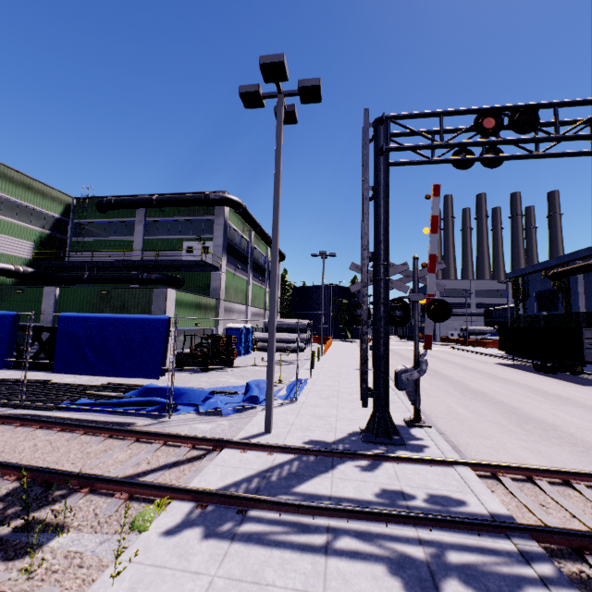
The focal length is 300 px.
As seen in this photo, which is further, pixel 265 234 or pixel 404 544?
pixel 265 234

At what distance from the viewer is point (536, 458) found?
293 inches

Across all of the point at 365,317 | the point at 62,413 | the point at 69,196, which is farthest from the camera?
the point at 69,196

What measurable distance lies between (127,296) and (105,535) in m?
17.2

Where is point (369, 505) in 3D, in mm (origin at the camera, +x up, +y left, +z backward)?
(-3412, -1198, -4820)

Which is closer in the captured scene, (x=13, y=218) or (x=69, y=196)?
(x=13, y=218)

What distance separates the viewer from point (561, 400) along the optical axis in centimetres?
1396

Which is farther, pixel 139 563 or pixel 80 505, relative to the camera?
pixel 80 505

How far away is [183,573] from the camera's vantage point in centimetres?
341

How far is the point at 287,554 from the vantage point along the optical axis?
12.3 feet

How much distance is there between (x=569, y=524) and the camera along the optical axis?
4746mm

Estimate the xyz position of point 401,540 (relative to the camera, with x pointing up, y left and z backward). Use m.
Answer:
(-3.34, -1.45, -4.04)

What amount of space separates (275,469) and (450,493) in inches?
127

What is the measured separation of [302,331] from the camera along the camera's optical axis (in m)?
38.2

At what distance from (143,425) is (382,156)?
10.3 m

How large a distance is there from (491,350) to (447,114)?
151ft

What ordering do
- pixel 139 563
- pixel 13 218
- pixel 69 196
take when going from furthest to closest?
pixel 69 196
pixel 13 218
pixel 139 563

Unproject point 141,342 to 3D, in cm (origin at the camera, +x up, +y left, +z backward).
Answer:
(-147, 489, -934)

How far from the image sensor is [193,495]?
4.85 meters

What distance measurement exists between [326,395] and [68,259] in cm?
3012

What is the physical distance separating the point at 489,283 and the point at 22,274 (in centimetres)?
8318

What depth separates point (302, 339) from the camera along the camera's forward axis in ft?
121

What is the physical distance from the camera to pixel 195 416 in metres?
9.53
